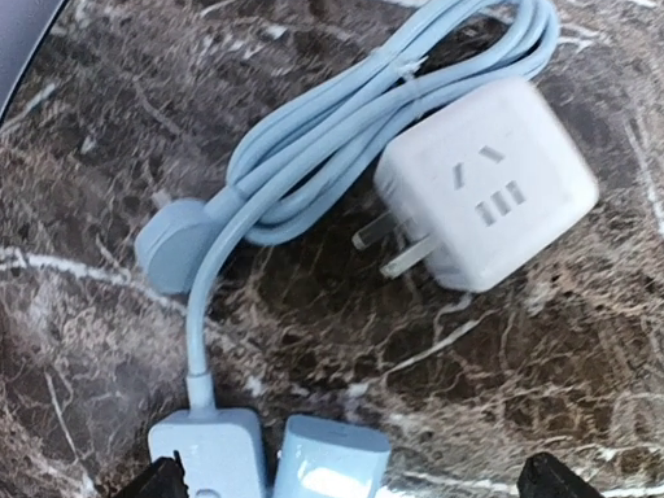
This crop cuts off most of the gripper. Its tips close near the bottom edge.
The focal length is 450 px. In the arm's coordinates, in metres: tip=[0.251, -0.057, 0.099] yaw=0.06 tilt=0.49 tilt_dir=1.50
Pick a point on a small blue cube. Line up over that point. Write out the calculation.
Small blue cube: pixel (330, 475)
Spot straight below the gripper: (344, 390)
Offset right in the image ≈ -0.007 m
Offset up in the image ≈ -0.029 m
Image right, in the arm's axes = (cos(yaw), sin(yaw)) = (cos(0.06), sin(0.06)) = (0.998, 0.060)
Image up, in the arm's axes = (-sin(yaw), cos(yaw)) = (-0.060, 0.998)
Move = offset right · image right + offset up · image up = -0.007 · (0.998, 0.060) + (-0.029) · (-0.060, 0.998) = (-0.005, -0.029) m
New position = tip + move = (0.251, -0.057) + (-0.005, -0.029) = (0.246, -0.086) m
Length of the move = √((-0.005)² + (-0.029)²) = 0.029 m
Lined up before moving (within 0.02 m)? 0.029 ≥ 0.02, so no
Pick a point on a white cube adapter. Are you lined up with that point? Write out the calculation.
White cube adapter: pixel (484, 196)
Spot straight below the gripper: (344, 390)
Offset right in the image ≈ 0.042 m
Offset up in the image ≈ 0.072 m
Image right, in the arm's axes = (cos(yaw), sin(yaw)) = (cos(0.06), sin(0.06)) = (0.998, 0.060)
Image up, in the arm's axes = (-sin(yaw), cos(yaw)) = (-0.060, 0.998)
Move = offset right · image right + offset up · image up = 0.042 · (0.998, 0.060) + 0.072 · (-0.060, 0.998) = (0.038, 0.074) m
New position = tip + move = (0.251, -0.057) + (0.038, 0.074) = (0.289, 0.017) m
Length of the move = √(0.038² + 0.074²) = 0.083 m
Lined up (within 0.02 m)? 0.083 ≥ 0.02, so no
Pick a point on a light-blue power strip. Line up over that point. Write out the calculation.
Light-blue power strip: pixel (212, 481)
Spot straight below the gripper: (344, 390)
Offset right in the image ≈ -0.053 m
Offset up in the image ≈ -0.032 m
Image right, in the arm's axes = (cos(yaw), sin(yaw)) = (cos(0.06), sin(0.06)) = (0.998, 0.060)
Image up, in the arm's axes = (-sin(yaw), cos(yaw)) = (-0.060, 0.998)
Move = offset right · image right + offset up · image up = -0.053 · (0.998, 0.060) + (-0.032) · (-0.060, 0.998) = (-0.051, -0.035) m
New position = tip + move = (0.251, -0.057) + (-0.051, -0.035) = (0.200, -0.092) m
Length of the move = √((-0.051)² + (-0.035)²) = 0.062 m
Lined up before moving (within 0.02 m)? 0.062 ≥ 0.02, so no
